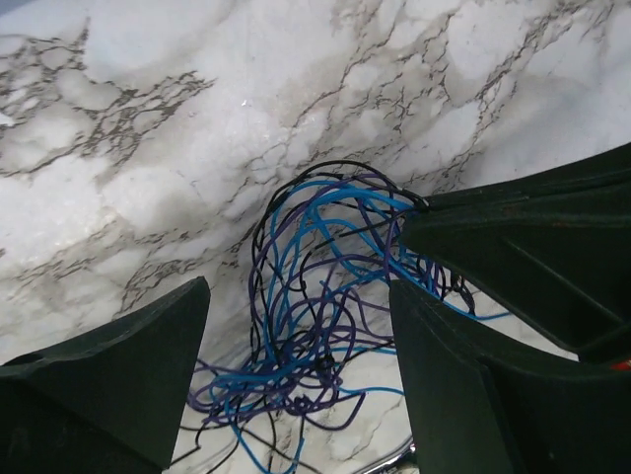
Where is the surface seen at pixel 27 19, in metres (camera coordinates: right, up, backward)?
(-0.125, 0.095, -0.165)

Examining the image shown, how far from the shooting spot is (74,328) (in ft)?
0.600

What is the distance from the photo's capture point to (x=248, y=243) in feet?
0.675

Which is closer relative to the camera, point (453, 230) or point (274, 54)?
point (453, 230)

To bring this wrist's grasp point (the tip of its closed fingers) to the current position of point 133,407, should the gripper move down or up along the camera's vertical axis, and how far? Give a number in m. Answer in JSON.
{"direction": "down", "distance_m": 0.018}

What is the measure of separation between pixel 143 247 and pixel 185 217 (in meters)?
0.025

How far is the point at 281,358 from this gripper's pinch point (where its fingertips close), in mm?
74

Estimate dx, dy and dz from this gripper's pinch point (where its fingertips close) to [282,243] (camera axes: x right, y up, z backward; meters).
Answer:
(-0.013, 0.018, -0.062)

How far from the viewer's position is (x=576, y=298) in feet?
0.458

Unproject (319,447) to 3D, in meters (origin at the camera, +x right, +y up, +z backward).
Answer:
(0.001, -0.125, -0.233)

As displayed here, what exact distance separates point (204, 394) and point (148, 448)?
119 mm

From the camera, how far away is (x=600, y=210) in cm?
11.8

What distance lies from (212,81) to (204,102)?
11 millimetres

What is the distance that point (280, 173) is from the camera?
0.680ft

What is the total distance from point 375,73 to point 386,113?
0.023 meters

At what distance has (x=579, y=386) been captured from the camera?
46 mm

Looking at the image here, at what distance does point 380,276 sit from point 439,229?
3.32 inches

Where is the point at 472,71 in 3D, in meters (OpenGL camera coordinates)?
(0.097, 0.106, -0.240)

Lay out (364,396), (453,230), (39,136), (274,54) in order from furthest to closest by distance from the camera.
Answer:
(364,396) → (274,54) → (39,136) → (453,230)

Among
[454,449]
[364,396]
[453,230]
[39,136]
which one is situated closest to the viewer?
[454,449]

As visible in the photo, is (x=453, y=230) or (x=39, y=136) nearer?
(x=453, y=230)

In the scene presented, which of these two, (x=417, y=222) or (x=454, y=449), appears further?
(x=417, y=222)

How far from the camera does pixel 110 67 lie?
0.578ft

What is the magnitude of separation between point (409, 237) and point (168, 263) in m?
0.119

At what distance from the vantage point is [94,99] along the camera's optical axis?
0.576 ft

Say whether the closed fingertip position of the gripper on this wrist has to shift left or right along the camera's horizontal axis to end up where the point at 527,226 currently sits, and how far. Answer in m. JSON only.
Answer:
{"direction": "right", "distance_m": 0.079}

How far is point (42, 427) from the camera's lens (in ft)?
0.191
